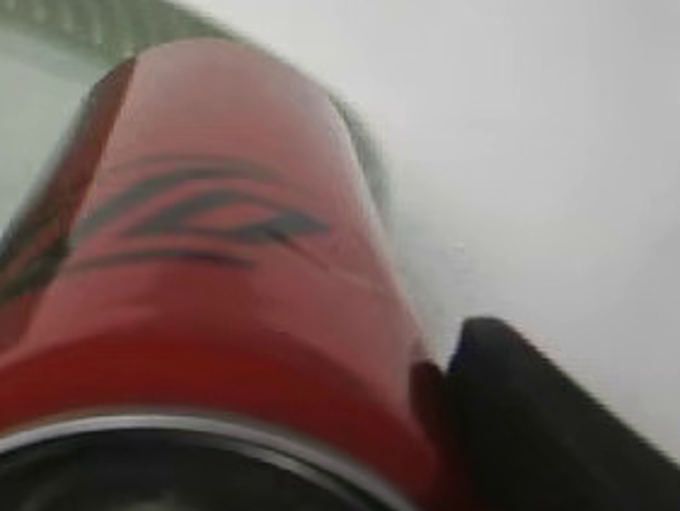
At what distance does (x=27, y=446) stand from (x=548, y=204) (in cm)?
37.1

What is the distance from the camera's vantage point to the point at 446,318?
0.440 metres

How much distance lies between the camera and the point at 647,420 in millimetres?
440

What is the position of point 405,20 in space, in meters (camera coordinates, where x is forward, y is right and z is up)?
(0.448, 0.025, 0.088)

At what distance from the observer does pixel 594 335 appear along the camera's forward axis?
1.447 ft

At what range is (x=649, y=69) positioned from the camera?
449mm

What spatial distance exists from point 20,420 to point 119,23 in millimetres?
333

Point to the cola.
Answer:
(175, 366)

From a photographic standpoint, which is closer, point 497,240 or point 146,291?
point 146,291

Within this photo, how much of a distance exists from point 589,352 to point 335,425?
0.358 m

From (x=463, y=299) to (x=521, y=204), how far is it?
0.040 metres

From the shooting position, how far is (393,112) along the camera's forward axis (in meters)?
0.445

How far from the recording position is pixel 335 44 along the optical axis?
1.464 ft

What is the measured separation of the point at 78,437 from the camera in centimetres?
8.8

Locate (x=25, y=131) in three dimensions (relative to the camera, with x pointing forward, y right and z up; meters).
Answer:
(0.429, -0.116, 0.046)

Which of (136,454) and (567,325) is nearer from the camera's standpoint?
(136,454)

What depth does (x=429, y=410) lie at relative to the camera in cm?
11.0

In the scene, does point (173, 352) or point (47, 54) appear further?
point (47, 54)
